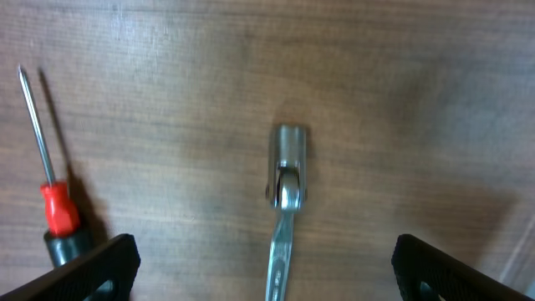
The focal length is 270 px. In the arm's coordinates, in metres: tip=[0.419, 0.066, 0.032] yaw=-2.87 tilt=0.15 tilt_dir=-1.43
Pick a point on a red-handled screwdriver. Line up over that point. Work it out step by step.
Red-handled screwdriver: pixel (58, 205)
Spot straight below the gripper: (264, 191)
Error right in the image ~ -0.096 m
Error up in the image ~ 0.000 m
Image right, in the arm's axes = (cos(yaw), sin(yaw)) = (cos(-2.87), sin(-2.87)) = (-0.963, -0.268)
Image up, in the arm's axes = (-sin(yaw), cos(yaw)) = (0.268, -0.963)
Move = error right * image right + error up * image up = -0.096 * (-0.963, -0.268) + 0.000 * (0.268, -0.963) = (0.092, 0.026) m
Target = tip + move = (0.419, 0.066) + (0.092, 0.026) = (0.511, 0.092) m
Distance to move = sqrt(0.092**2 + 0.026**2) = 0.096 m
Already lined up (within 0.02 m)? 0.096 >= 0.02, so no
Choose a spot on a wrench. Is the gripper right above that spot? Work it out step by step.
Wrench: pixel (287, 167)
Spot straight below the gripper: (264, 191)
Error right in the image ~ 0.009 m
Error up in the image ~ 0.021 m
Image right, in the arm's axes = (cos(yaw), sin(yaw)) = (cos(-2.87), sin(-2.87)) = (-0.963, -0.268)
Image up, in the arm's axes = (-sin(yaw), cos(yaw)) = (0.268, -0.963)
Move = error right * image right + error up * image up = 0.009 * (-0.963, -0.268) + 0.021 * (0.268, -0.963) = (-0.003, -0.023) m
Target = tip + move = (0.419, 0.066) + (-0.003, -0.023) = (0.416, 0.043) m
Distance to move = sqrt((-0.003)**2 + (-0.023)**2) = 0.023 m
Lined up (within 0.02 m)? 0.023 >= 0.02, so no
